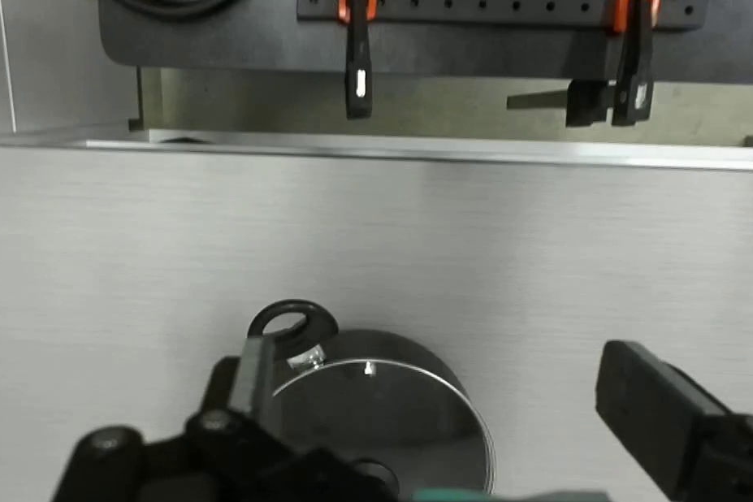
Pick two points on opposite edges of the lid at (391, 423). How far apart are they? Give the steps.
True size ≈ 20.2 cm
Opposite edges: (293, 378), (492, 470)
Apparent size = √((492 − 293)² + (470 − 378)²) = 219 px
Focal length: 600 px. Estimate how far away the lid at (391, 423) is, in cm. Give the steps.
Depth = focal length × true size / apparent size = 600 × 20.2 / 219 = 55.3 cm
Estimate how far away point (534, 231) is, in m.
0.608
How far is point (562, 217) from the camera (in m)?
0.602
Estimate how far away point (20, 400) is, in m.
0.689
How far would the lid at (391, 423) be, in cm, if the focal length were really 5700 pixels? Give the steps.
Depth = focal length × true size / apparent size = 5700 × 20.2 / 219 = 525.8 cm
